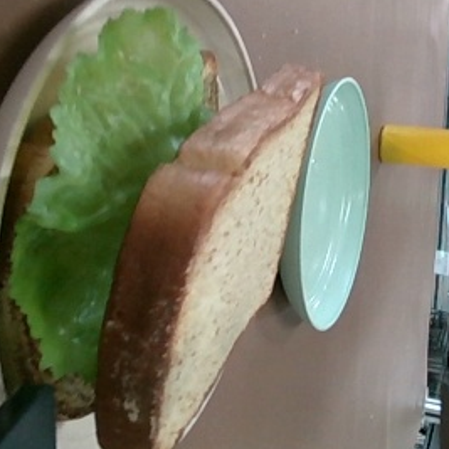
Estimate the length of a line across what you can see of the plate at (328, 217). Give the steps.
Actual size ≈ 20.0 cm
Edge pixels: (308, 322), (356, 81)
Size in pixels = √((356 - 308)² + (322 - 81)²) = 246 px
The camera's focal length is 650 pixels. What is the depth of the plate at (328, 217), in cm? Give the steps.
Distance from the camera = focal length × actual size / size in pixels = 650 × 20.0 / 246 = 52.8 cm
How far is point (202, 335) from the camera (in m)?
0.184
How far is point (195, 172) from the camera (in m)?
0.174
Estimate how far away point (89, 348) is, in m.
0.188
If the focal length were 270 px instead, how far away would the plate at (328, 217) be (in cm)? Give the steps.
Distance from the camera = focal length × actual size / size in pixels = 270 × 20.0 / 246 = 22.0 cm
